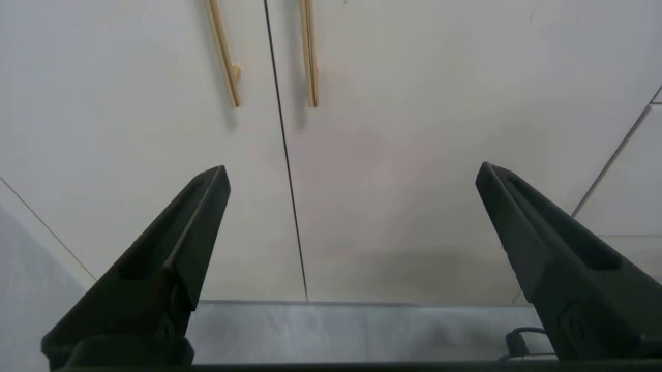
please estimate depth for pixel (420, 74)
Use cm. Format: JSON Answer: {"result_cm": 34.3}
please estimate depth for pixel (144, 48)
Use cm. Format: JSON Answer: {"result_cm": 31.9}
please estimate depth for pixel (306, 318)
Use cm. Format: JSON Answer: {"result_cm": 78.0}
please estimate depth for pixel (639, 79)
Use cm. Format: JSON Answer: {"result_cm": 34.8}
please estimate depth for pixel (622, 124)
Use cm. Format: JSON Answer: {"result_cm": 38.7}
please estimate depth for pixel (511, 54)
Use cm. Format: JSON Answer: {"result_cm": 32.8}
